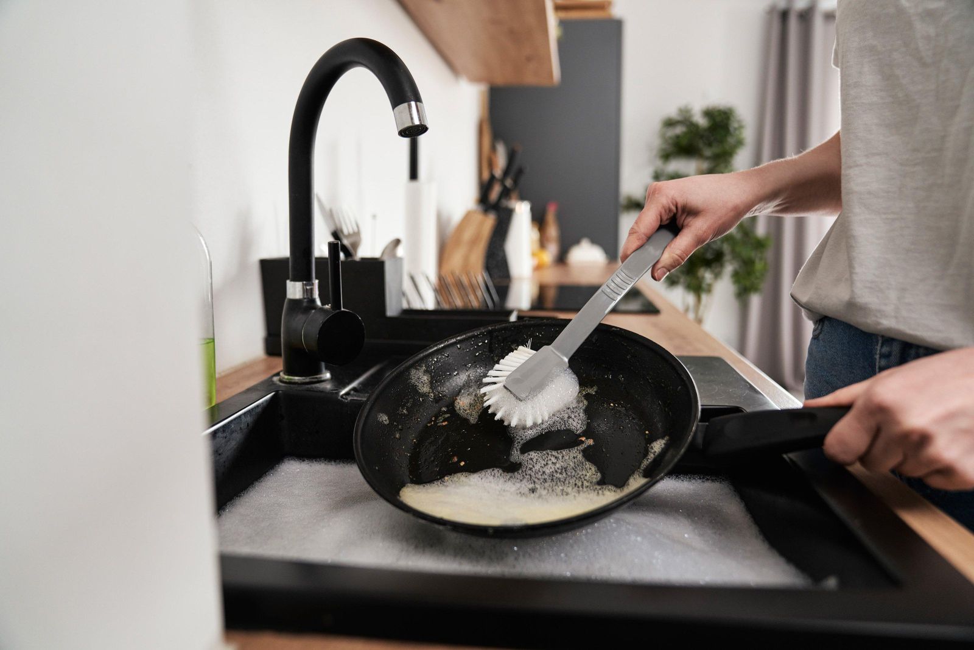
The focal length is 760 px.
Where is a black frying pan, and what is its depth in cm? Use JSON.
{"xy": [616, 417], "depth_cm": 54.6}
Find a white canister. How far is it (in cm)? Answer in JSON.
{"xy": [519, 242], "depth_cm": 192.4}
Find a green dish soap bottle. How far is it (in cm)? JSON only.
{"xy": [207, 323], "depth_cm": 64.7}
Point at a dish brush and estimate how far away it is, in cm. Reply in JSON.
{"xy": [548, 365], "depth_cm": 53.8}
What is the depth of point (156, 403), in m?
0.311
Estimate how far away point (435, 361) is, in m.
0.587
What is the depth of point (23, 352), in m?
0.312
